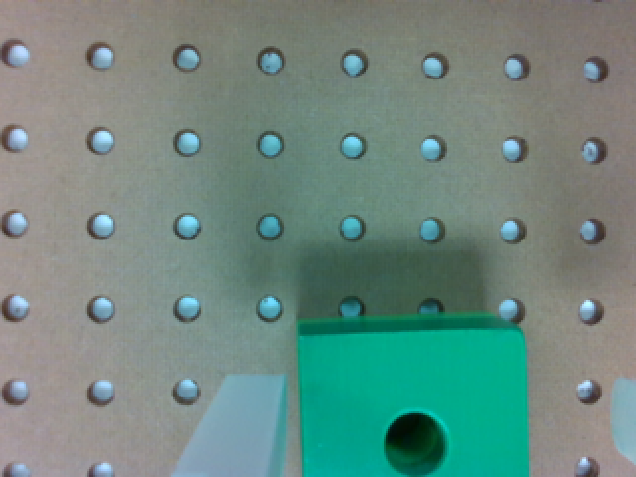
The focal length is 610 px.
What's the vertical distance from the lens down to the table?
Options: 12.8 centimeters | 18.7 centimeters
18.7 centimeters

